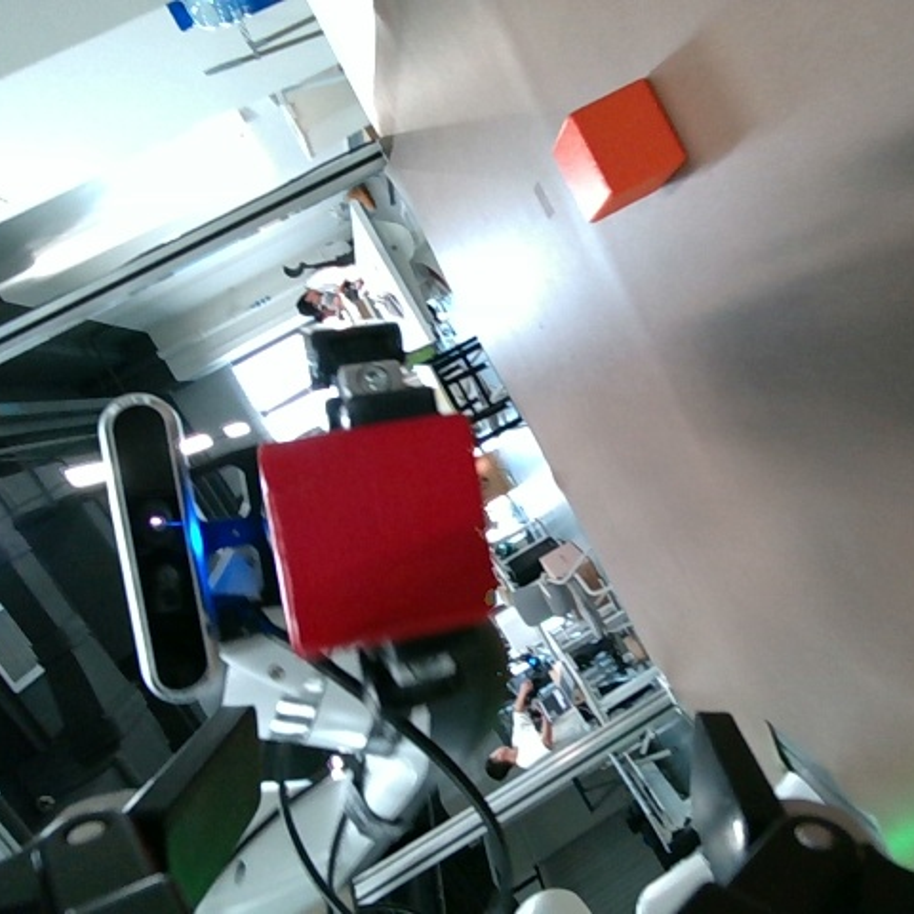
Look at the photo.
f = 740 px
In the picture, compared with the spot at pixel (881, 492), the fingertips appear lower.
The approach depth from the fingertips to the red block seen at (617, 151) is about 24.2 centimeters.
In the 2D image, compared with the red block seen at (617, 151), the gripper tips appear lower.
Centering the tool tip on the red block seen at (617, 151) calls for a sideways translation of 5.8 centimeters to the right.
